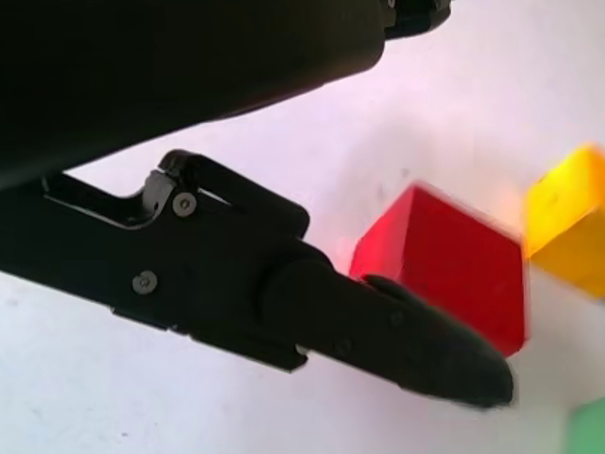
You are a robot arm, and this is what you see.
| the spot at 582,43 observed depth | 435 millimeters |
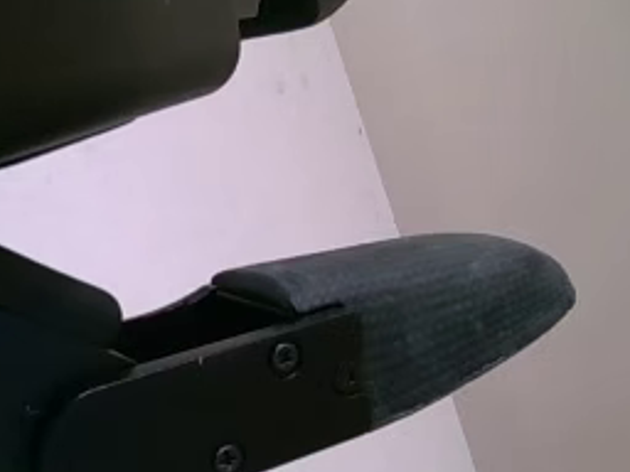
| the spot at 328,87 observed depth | 651 millimeters |
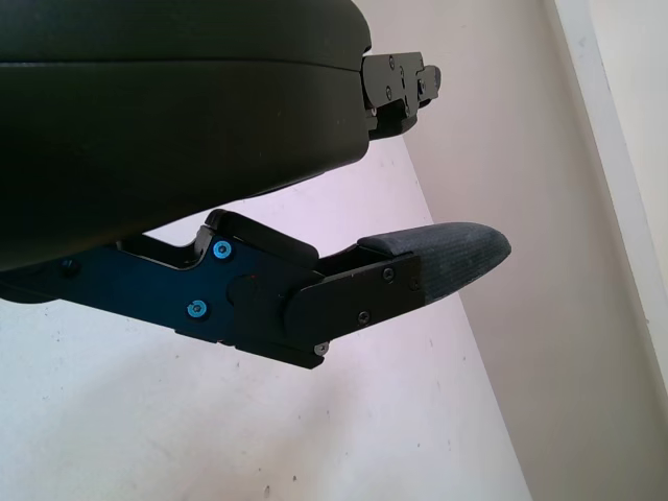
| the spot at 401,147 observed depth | 646 millimeters |
